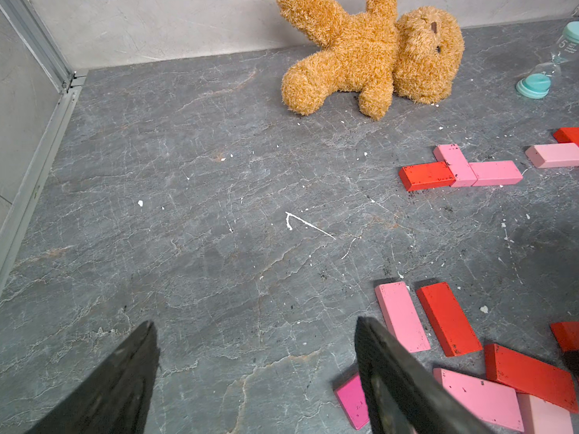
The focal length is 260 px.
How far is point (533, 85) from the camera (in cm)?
42.8
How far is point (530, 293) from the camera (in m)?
0.273
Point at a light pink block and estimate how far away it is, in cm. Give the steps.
Location: (447, 153)
Endpoints: (444, 144), (465, 186)
Size in the image = sqrt((465 - 444)^2 + (186 - 144)^2) = 47 px
True size: about 6.1 cm
Distance from the camera = focal length * true size / size in the image = 260 * 6.1 / 47 = 33.7 cm
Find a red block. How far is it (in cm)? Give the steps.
Location: (537, 379)
Endpoints: (526, 393), (539, 360)
Size in the image = sqrt((539 - 526)^2 + (393 - 360)^2) = 35 px
True size: about 2.9 cm
Distance from the camera = focal length * true size / size in the image = 260 * 2.9 / 35 = 21.5 cm
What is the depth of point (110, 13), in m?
0.498
